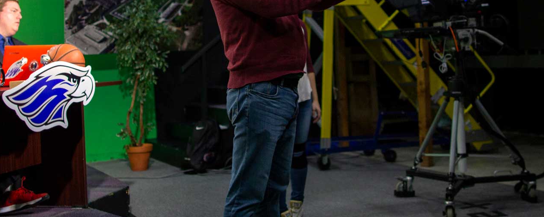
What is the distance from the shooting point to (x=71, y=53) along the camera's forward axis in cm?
309

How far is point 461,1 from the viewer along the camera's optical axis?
4.06 m

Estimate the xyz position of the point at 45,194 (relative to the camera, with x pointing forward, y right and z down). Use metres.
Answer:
(3.42, -1.23, 0.46)

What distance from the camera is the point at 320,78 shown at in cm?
703

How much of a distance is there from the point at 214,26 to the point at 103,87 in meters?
1.43

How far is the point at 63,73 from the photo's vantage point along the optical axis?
283 centimetres

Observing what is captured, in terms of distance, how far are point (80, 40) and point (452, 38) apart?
3.92 meters

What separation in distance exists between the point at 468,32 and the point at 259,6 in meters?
2.33

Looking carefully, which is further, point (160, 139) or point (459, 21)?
point (160, 139)

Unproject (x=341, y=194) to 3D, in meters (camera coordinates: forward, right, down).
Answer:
(4.62, 0.51, 0.63)

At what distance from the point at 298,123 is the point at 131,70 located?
353 cm

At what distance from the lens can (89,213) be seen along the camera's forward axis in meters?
3.20

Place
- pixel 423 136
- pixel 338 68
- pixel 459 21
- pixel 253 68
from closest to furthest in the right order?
pixel 253 68
pixel 459 21
pixel 423 136
pixel 338 68

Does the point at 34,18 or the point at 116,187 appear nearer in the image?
the point at 116,187

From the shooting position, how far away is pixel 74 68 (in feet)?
9.41

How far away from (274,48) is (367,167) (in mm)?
3719

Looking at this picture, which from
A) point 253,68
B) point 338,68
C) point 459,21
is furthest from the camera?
point 338,68

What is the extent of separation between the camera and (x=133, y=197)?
4.76 m

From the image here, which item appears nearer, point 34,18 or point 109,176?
point 109,176

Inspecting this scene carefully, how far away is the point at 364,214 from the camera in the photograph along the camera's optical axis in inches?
157

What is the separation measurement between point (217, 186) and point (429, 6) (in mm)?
2224

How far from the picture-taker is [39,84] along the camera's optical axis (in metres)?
2.74

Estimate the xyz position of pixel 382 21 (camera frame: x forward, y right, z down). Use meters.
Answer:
(6.15, 1.10, -0.86)
